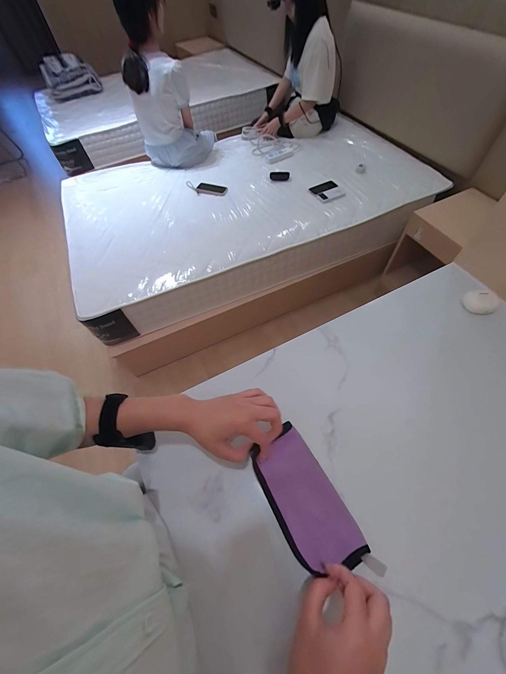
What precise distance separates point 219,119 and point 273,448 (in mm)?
2605

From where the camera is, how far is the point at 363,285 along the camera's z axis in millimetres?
1594

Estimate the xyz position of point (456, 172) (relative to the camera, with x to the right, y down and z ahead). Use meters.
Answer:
(1.101, -0.889, 1.469)

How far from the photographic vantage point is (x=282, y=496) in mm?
407

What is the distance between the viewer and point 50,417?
0.298 m

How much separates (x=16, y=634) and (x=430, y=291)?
714 millimetres

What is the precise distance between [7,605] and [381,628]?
31.4 cm

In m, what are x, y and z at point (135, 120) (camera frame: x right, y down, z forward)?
(-0.777, -1.430, 1.797)

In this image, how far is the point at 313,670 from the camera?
0.247m

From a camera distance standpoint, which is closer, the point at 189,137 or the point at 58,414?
the point at 58,414

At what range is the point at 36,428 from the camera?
0.274 m

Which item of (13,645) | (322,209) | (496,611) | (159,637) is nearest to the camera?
(13,645)

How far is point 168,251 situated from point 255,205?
1.731 ft

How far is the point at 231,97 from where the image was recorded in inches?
82.22

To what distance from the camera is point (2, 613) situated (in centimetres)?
16.1

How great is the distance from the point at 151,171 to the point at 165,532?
1800 millimetres

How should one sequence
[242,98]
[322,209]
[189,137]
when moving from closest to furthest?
[322,209], [189,137], [242,98]

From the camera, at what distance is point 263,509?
1.328 feet

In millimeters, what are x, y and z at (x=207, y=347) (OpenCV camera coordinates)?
(-255, 59, 1537)

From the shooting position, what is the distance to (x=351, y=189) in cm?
138.3

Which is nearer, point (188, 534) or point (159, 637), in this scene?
point (159, 637)

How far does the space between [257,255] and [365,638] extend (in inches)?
46.24

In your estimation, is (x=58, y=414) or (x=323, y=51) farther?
(x=323, y=51)
